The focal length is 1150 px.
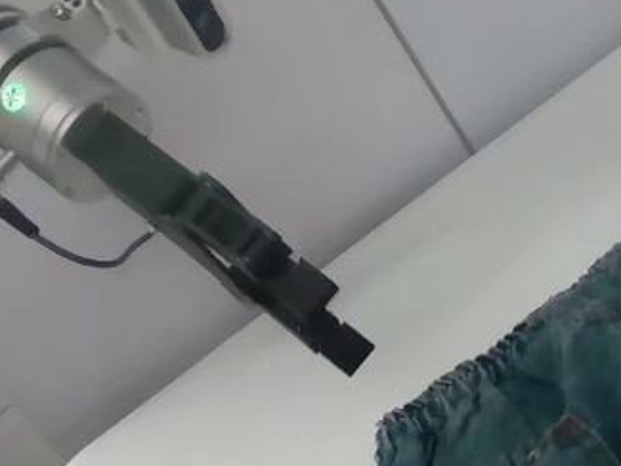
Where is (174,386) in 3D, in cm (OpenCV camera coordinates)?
(-9.7, 11.0, 83.3)

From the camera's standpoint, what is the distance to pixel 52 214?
811 millimetres

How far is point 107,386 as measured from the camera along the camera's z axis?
851 mm

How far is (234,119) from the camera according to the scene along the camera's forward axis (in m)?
0.815

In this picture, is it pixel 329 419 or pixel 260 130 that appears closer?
pixel 329 419

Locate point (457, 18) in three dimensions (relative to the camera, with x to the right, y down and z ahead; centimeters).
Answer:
(10.6, -15.4, 83.7)

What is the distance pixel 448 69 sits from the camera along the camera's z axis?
84.6 centimetres

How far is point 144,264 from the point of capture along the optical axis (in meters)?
0.832

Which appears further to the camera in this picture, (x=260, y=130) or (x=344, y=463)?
(x=260, y=130)

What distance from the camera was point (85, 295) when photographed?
828 mm

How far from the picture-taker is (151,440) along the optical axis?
2.560 feet

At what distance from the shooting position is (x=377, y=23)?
32.34 inches

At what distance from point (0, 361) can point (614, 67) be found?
1.595ft

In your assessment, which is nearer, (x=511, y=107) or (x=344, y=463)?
(x=344, y=463)

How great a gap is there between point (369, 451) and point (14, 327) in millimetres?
341

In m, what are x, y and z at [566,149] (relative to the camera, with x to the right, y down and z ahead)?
(0.170, -0.056, 0.766)

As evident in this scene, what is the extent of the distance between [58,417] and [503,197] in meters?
0.358

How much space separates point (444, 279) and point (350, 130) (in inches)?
6.95

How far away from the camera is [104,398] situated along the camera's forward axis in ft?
2.800

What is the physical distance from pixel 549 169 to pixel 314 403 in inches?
9.01

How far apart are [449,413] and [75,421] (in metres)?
0.397
